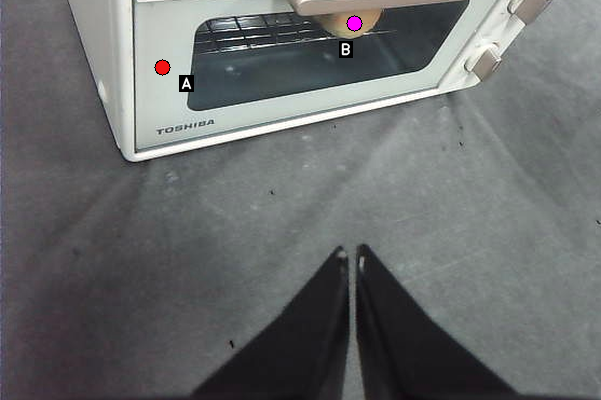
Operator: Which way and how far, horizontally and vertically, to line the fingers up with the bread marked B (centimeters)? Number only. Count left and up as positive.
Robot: [+0, +3]
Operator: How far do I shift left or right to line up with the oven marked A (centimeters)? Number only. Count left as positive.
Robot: +11
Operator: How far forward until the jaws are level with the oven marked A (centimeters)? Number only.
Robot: 18
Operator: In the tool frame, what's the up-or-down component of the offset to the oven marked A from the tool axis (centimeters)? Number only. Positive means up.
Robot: +1
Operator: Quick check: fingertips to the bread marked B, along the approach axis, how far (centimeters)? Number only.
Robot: 27
